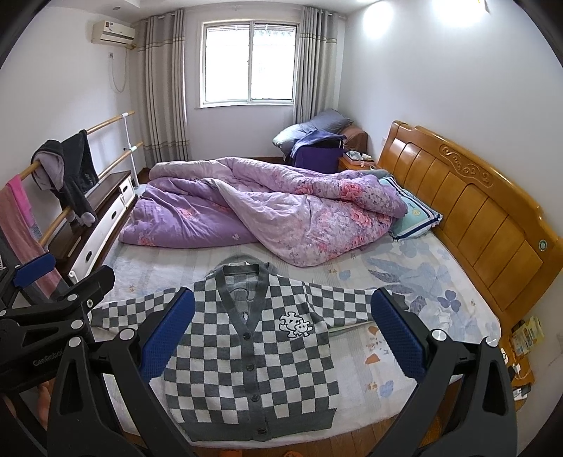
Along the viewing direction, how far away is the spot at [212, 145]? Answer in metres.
3.11
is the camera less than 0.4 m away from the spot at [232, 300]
nope
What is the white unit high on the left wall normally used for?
Cooling or heating the room
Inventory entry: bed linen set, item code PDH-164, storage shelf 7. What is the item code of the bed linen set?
The item code is PDH-164.
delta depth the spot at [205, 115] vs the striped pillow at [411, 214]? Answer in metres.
1.59
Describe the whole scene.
A bedroom is seen from above the bed, with black robot grippers in the foreground. A garment is spread out on the patterned sheet, and bunched-up bedding lies behind it near a carved wooden headboard. At the back there is a window with grey curtains, and clothes hang on a rail at the left.
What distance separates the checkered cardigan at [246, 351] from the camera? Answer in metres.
0.64
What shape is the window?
Rectangular
